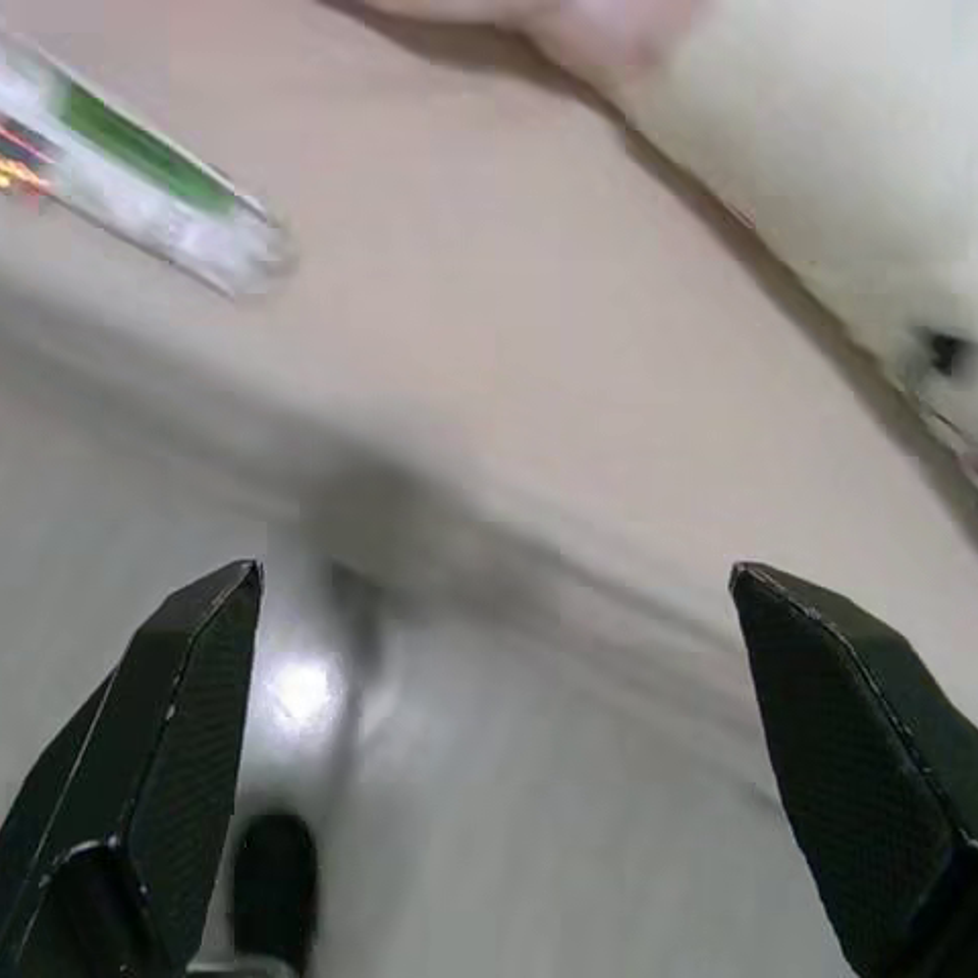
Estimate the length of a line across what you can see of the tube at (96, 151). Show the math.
True span ≈ 3.8 cm
Endpoints: (61, 202), (126, 110)
Span in pixels = √((126 - 61)² + (202 - 110)²) = 113 px
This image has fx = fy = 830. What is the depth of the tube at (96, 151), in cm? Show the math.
Distance = focal length × true span / span in pixels = 830 × 3.8 / 113 = 27.9 cm
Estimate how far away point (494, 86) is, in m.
0.288
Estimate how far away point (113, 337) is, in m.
0.267
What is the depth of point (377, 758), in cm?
66.4
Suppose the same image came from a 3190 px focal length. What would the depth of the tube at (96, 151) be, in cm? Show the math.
Distance = focal length × true span / span in pixels = 3190 × 3.8 / 113 = 107.3 cm
